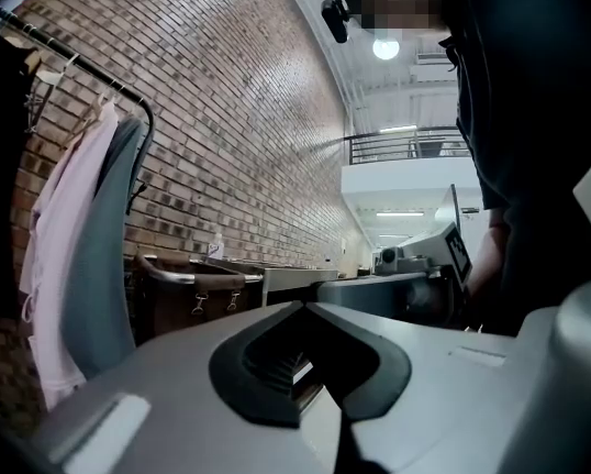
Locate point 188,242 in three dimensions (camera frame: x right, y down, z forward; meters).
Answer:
(-0.521, 0.033, 0.735)

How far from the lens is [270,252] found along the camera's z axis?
1.31m

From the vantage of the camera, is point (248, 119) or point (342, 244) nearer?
point (248, 119)

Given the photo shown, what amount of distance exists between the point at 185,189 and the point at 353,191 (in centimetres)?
287.1

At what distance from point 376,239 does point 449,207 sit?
4511mm

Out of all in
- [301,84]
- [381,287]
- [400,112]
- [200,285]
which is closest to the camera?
[381,287]

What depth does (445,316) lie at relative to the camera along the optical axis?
4.77 inches

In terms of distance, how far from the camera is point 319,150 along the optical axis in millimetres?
2104

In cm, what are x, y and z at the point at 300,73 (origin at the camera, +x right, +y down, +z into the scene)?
(4.3, -208.8, 155.4)

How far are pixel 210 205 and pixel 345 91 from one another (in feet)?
15.24

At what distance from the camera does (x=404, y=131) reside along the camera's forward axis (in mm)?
2721

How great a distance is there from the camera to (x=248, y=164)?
1043mm

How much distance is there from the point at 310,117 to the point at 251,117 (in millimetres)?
1192

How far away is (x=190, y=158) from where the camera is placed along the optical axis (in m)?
0.70

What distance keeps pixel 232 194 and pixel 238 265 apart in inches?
20.75

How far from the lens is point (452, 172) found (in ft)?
6.85

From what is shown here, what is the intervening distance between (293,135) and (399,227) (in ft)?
14.57

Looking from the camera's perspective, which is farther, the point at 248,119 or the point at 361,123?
the point at 361,123

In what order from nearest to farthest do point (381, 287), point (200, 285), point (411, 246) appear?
point (381, 287) < point (411, 246) < point (200, 285)

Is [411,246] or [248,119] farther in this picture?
[248,119]

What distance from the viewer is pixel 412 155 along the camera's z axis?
2.70 meters

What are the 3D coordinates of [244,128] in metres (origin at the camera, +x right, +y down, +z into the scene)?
(-0.353, -0.731, 0.966)

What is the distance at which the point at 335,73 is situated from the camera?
9.196 ft
